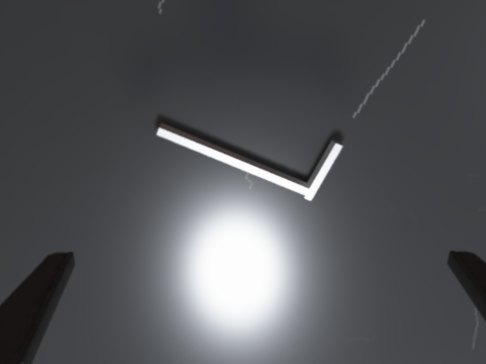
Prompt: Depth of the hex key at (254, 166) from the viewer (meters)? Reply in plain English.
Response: The camera sees the hex key at (254, 166) at a depth of 0.198 m.

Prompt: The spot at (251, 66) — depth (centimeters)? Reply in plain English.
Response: Looking through the camera, the spot at (251, 66) is about 18.5 cm away.

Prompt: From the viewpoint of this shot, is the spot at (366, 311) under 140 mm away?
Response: Nope

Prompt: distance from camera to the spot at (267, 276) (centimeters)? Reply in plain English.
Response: The spot at (267, 276) sits 22.5 cm from the camera.

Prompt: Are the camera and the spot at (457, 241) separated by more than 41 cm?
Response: Nope

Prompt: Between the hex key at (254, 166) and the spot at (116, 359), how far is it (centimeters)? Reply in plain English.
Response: The spot at (116, 359) and the hex key at (254, 166) sit about 12.1 cm from each other.

